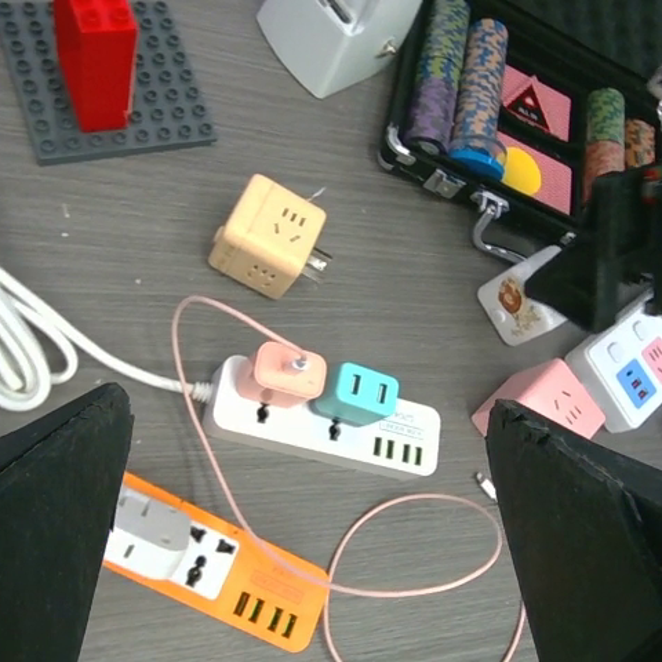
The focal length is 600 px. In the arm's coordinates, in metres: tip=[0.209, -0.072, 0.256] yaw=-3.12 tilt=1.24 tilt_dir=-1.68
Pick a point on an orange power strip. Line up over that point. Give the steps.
Orange power strip: at (271, 603)
Going straight down, the gripper lands at: (169, 489)
Error right in the image ~ 0.059 m
Error up in the image ~ -0.065 m
Image right, in the arm's axes = (cos(yaw), sin(yaw)) = (cos(-3.12), sin(-3.12)) = (-1.000, -0.022)
Image up, in the arm's axes = (-sin(yaw), cos(yaw)) = (0.022, -1.000)
Move = error right * image right + error up * image up = 0.059 * (-1.000, -0.022) + (-0.065) * (0.022, -1.000) = (-0.060, 0.064) m
Target = tip + move = (0.209, -0.072) + (-0.060, 0.064) = (0.149, -0.008) m
Length of the move = sqrt((-0.060)**2 + 0.064**2) = 0.088 m
Lined up before the move (within 0.02 m)? 0.088 >= 0.02, so no
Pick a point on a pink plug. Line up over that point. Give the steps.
Pink plug: at (542, 386)
Going straight down, the gripper lands at: (169, 489)
Error right in the image ~ 0.250 m
Error up in the image ~ 0.074 m
Image right, in the arm's axes = (cos(yaw), sin(yaw)) = (cos(-3.12), sin(-3.12)) = (-1.000, -0.022)
Image up, in the arm's axes = (-sin(yaw), cos(yaw)) = (0.022, -1.000)
Move = error right * image right + error up * image up = 0.250 * (-1.000, -0.022) + 0.074 * (0.022, -1.000) = (-0.248, -0.080) m
Target = tip + move = (0.209, -0.072) + (-0.248, -0.080) = (-0.039, -0.152) m
Length of the move = sqrt((-0.248)**2 + (-0.080)**2) = 0.261 m
Lined up before the move (within 0.02 m)? 0.261 >= 0.02, so no
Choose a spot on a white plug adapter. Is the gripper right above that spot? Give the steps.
White plug adapter: at (388, 447)
Going straight down, the gripper lands at: (169, 489)
Error right in the image ~ 0.139 m
Error up in the image ~ 0.029 m
Image right, in the arm's axes = (cos(yaw), sin(yaw)) = (cos(-3.12), sin(-3.12)) = (-1.000, -0.022)
Image up, in the arm's axes = (-sin(yaw), cos(yaw)) = (0.022, -1.000)
Move = error right * image right + error up * image up = 0.139 * (-1.000, -0.022) + 0.029 * (0.022, -1.000) = (-0.138, -0.032) m
Target = tip + move = (0.209, -0.072) + (-0.138, -0.032) = (0.071, -0.104) m
Length of the move = sqrt((-0.138)**2 + (-0.032)**2) = 0.142 m
Lined up (within 0.02 m)? 0.142 >= 0.02, so no
